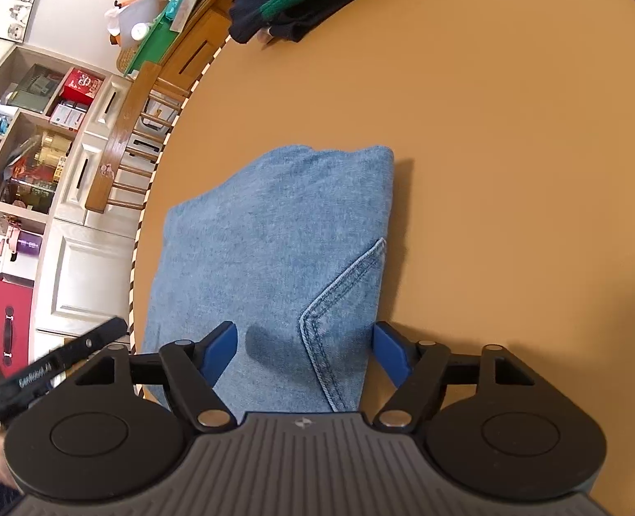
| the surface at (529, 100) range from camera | 12.6 centimetres |
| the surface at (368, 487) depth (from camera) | 3.9 centimetres |
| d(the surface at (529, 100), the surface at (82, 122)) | 149.5 centimetres |
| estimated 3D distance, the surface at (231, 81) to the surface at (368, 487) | 50.0 centimetres |
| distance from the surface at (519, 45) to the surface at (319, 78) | 18.4 centimetres |
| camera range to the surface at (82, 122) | 95.0 centimetres |
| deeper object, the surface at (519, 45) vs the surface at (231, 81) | the surface at (231, 81) |
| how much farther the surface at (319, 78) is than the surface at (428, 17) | 7.4 centimetres |
